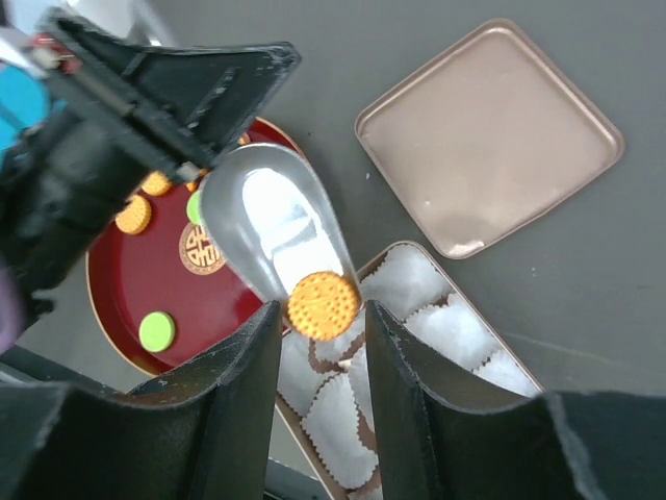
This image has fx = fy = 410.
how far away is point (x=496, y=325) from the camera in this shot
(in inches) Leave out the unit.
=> 14.2
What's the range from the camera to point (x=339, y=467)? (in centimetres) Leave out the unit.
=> 35.0
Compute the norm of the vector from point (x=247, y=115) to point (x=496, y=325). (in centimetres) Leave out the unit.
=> 27.4
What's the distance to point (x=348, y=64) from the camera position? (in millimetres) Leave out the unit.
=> 453
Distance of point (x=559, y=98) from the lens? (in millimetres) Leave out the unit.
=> 379
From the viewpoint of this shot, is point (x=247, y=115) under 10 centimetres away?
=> No
